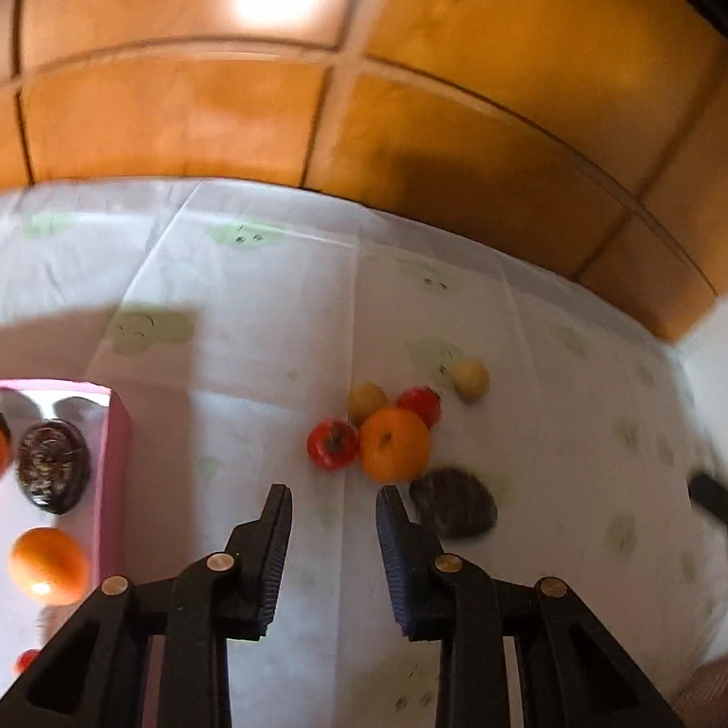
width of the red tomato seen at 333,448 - 2.6 centimeters.
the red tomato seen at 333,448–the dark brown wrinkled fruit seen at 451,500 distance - 6.7 centimeters.
